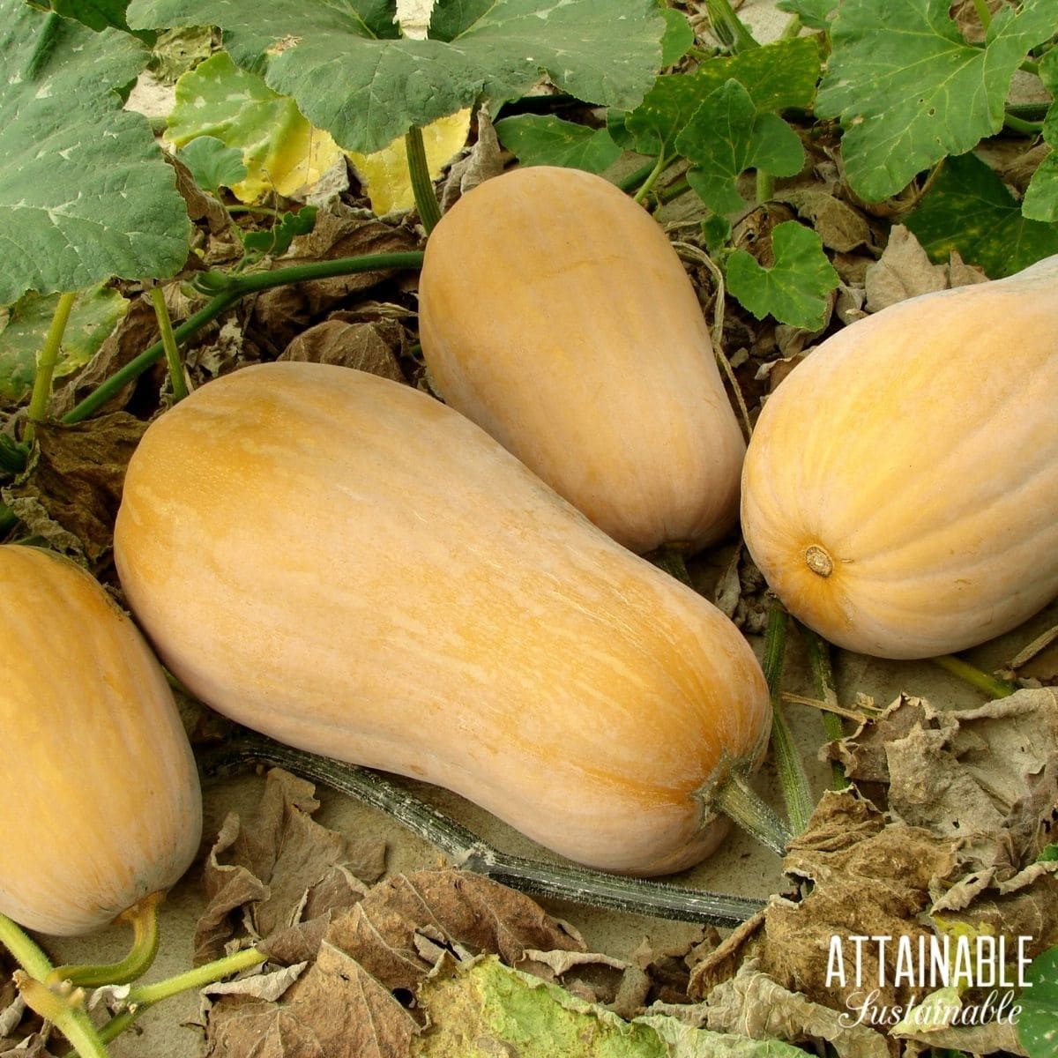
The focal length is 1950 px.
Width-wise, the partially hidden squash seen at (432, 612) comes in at 12.2cm.
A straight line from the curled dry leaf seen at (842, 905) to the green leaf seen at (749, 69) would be 40.1cm long.
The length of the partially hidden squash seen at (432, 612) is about 24.5cm.
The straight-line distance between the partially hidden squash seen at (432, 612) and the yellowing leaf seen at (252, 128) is 42.2cm.
